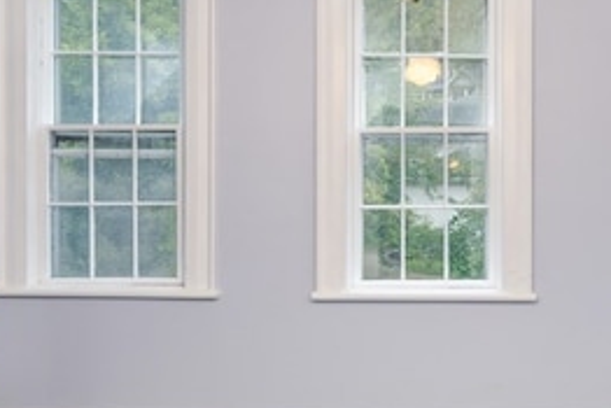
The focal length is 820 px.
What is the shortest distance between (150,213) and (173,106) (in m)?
0.49

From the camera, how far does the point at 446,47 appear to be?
367cm

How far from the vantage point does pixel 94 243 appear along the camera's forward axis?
12.7ft

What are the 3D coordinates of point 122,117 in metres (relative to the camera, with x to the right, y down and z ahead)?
(-0.80, -0.38, 3.86)

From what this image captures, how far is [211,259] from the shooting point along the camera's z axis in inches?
145

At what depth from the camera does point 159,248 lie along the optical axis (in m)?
3.81

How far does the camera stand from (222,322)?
368 centimetres

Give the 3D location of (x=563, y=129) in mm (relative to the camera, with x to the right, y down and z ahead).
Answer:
(1126, -326, 3499)

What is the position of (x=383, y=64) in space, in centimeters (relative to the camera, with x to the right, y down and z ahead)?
(36, -62, 371)

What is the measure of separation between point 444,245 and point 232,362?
107 centimetres

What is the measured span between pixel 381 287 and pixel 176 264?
924 millimetres

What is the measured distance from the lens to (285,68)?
368 centimetres

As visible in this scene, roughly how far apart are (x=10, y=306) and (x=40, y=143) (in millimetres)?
732

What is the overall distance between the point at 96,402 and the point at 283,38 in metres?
1.79

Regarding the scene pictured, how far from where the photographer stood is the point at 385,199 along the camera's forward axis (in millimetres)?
3701

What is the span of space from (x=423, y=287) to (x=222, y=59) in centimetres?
133

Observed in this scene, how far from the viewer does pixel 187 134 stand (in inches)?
146

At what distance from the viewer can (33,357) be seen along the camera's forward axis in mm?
3781
